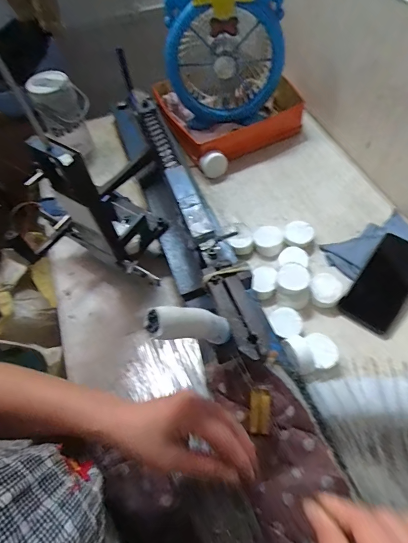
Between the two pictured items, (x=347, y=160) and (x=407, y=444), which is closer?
(x=407, y=444)

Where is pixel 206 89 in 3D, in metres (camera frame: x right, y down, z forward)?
(0.005, -0.406, 0.765)

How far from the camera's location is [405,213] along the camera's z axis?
61.0 cm

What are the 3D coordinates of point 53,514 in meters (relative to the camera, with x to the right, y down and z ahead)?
(-0.107, 0.172, 0.244)

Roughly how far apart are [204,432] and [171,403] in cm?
3.9

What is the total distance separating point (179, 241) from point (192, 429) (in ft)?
1.011

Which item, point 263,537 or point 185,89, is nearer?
point 263,537

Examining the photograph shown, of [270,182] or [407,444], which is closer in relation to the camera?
[407,444]

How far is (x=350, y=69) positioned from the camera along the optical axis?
63.3 cm

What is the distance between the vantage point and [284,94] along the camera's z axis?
767 mm

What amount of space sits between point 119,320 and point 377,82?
58.0 cm

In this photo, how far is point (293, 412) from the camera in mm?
396

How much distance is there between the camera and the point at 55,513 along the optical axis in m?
0.245

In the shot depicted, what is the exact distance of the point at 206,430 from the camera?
301 mm

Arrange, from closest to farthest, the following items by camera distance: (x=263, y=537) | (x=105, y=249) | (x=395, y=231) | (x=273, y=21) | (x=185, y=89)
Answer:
1. (x=263, y=537)
2. (x=105, y=249)
3. (x=395, y=231)
4. (x=273, y=21)
5. (x=185, y=89)

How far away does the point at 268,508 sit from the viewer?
1.166 ft

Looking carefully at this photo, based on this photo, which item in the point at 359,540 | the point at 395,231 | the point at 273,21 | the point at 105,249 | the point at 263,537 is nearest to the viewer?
the point at 359,540

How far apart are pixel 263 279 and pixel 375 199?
286 millimetres

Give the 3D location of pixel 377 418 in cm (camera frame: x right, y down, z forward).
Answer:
(19.9, 17.0, 39.5)

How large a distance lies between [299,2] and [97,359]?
2.627 ft

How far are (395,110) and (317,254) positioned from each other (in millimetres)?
263

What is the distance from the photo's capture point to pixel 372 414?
0.396 metres

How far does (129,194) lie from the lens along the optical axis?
694mm
